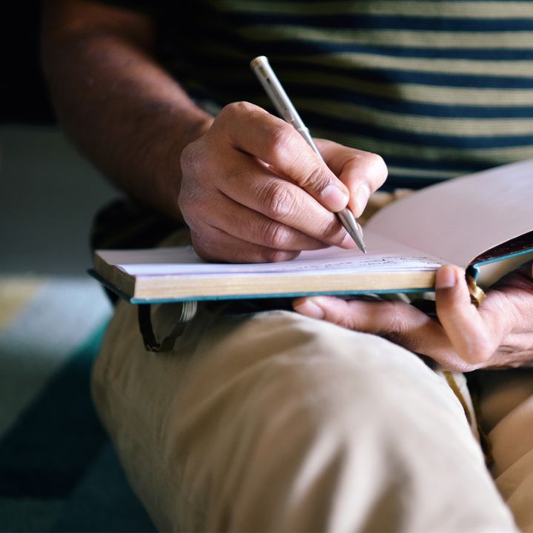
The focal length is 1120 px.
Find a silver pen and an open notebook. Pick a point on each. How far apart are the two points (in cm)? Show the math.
Silver pen: pixel (302, 130), depth: about 50.3 cm
Open notebook: pixel (440, 230), depth: about 54.1 cm
Gap in the image plane: about 7.6 cm
Depth gap = 54.1 - 50.3 = 3.8 cm
Straight-line distance = sqrt(gap in the image plane^2 + depth gap^2) = sqrt(7.6^2 + 3.8^2) = 8.5 cm
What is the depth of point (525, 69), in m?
0.669
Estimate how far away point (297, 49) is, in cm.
65.4
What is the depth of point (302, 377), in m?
0.436
